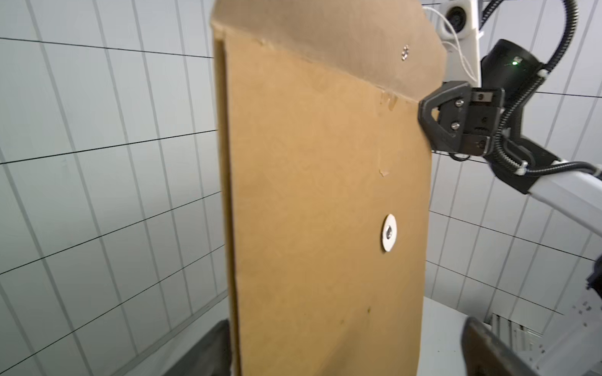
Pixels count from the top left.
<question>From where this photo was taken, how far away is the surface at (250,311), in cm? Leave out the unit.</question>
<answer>8.9</answer>
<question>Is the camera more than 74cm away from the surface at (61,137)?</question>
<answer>No.</answer>
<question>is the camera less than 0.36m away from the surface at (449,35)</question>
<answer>Yes.</answer>
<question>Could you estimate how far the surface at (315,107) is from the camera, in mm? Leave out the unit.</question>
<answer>100</answer>
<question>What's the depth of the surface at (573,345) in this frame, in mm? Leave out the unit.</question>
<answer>335</answer>
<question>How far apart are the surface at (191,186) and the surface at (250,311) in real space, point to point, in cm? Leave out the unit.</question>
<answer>63.9</answer>
